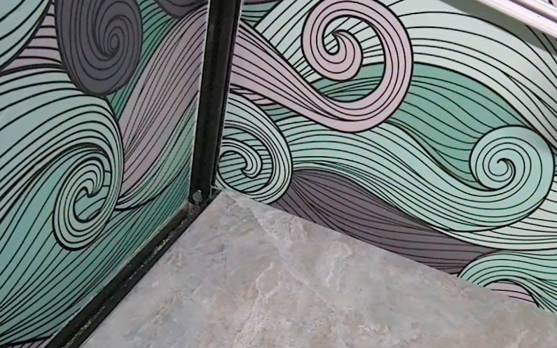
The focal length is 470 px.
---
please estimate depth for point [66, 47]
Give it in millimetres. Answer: Around 478 millimeters
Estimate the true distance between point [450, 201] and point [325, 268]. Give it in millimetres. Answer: Around 231 millimeters
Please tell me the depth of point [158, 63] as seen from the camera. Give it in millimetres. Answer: Around 627 millimeters
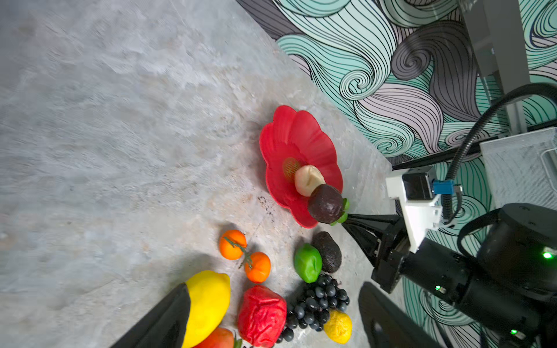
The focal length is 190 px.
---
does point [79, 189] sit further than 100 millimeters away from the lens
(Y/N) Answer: Y
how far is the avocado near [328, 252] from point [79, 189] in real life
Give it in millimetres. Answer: Around 404 millimeters
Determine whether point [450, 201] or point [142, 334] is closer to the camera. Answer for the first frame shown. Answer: Point [142, 334]
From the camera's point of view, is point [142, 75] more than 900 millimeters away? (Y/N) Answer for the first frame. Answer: N
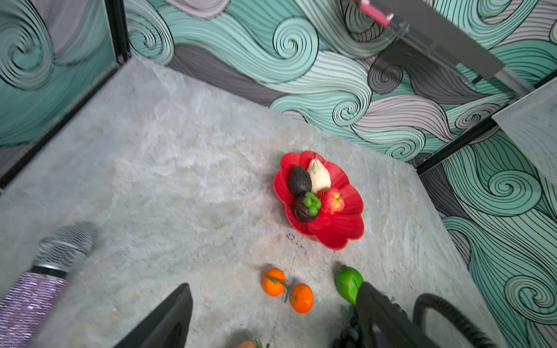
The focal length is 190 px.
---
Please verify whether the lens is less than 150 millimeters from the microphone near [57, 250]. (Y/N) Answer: N
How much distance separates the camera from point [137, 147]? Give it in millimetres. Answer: Around 404 millimeters
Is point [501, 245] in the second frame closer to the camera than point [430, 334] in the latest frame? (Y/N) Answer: Y
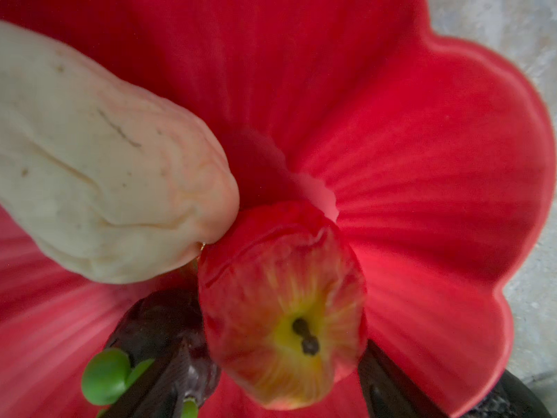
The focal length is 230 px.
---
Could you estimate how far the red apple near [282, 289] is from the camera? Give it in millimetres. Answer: Around 75 millimeters
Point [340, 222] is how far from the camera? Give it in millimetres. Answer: Around 130 millimeters
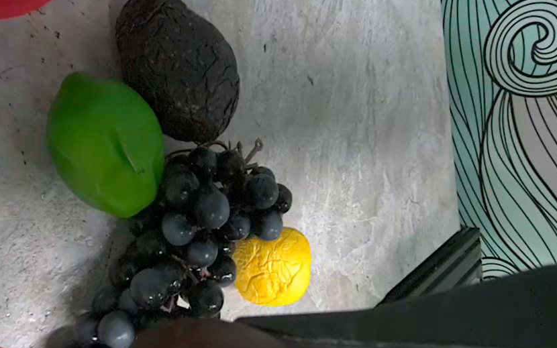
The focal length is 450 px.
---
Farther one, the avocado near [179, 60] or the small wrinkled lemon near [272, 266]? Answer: The small wrinkled lemon
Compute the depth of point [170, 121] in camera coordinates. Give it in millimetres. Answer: Around 232 millimeters
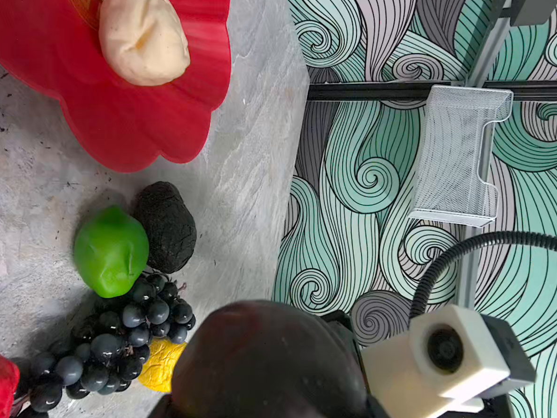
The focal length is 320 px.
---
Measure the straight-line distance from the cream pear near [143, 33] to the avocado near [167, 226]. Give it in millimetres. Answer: Around 140 millimeters
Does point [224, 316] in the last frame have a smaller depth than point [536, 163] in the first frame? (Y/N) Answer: Y
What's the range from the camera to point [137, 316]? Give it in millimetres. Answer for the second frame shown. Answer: Around 232 millimeters
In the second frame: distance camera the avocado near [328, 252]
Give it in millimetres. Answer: Around 404 millimeters
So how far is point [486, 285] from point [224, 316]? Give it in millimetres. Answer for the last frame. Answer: Around 773 millimeters
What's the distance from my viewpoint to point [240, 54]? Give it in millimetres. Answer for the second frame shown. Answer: Around 443 millimeters
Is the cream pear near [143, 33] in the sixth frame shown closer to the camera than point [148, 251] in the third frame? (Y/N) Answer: Y
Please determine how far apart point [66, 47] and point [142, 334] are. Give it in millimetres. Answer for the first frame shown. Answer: Around 255 millimeters
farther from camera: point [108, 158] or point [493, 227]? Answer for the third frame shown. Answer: Point [493, 227]
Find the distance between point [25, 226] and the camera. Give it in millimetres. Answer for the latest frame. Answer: Around 207 millimeters
